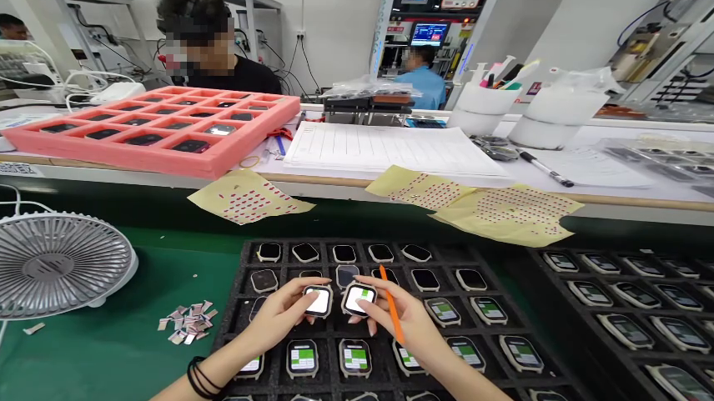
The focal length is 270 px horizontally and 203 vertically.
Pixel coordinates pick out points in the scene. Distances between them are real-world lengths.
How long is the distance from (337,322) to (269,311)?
11.7 centimetres

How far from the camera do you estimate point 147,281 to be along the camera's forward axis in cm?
40.2

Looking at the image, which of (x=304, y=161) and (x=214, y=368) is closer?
(x=214, y=368)

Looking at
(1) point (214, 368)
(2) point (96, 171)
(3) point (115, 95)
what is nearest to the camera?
(1) point (214, 368)

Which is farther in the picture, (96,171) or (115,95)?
(115,95)

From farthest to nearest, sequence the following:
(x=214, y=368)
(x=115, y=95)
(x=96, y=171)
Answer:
(x=115, y=95)
(x=96, y=171)
(x=214, y=368)

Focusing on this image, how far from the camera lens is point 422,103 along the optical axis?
197.1 centimetres

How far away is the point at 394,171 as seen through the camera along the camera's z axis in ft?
1.068

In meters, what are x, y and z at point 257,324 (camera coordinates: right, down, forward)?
(-0.113, 0.187, 0.284)

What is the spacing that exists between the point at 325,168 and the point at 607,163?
420 millimetres

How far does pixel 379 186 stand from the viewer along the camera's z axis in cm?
34.6

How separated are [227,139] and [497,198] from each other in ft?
1.191

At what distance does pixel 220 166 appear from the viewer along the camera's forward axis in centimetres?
30.3

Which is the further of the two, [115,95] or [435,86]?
[435,86]

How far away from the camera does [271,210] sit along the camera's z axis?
39.5 cm

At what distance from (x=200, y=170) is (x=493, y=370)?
1.581 feet

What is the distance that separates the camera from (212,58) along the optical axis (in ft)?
2.835

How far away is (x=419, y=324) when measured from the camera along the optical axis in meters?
0.297

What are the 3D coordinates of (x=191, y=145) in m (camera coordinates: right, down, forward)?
(-0.214, -0.096, 0.315)

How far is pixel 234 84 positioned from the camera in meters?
0.992

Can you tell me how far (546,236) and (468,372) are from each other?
27.0 centimetres

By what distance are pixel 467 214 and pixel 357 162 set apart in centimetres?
18.1

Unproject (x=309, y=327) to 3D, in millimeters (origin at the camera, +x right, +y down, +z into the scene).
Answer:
(-66, 231, 355)
